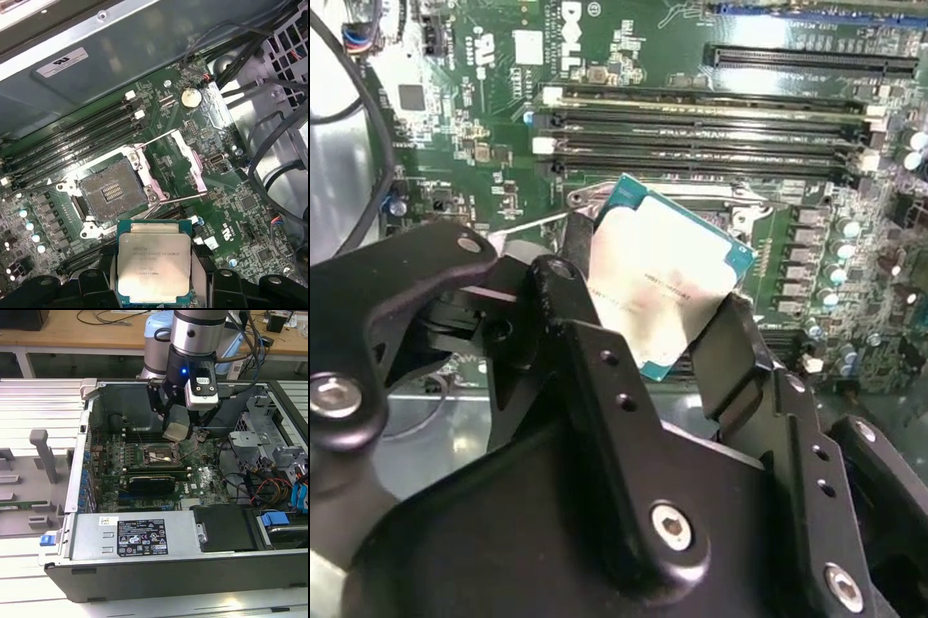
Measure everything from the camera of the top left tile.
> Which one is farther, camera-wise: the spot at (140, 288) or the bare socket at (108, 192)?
The bare socket at (108, 192) is the farther one.
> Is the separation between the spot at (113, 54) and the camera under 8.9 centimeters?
No
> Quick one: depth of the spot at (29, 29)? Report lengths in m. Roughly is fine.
About 0.11 meters.
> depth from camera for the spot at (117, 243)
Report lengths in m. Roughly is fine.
Estimated at 0.14 meters.
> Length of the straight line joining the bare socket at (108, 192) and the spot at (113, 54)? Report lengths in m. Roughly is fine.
I get 0.14 meters.
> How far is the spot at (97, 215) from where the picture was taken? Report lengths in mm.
It's roughly 261 millimeters from the lens.
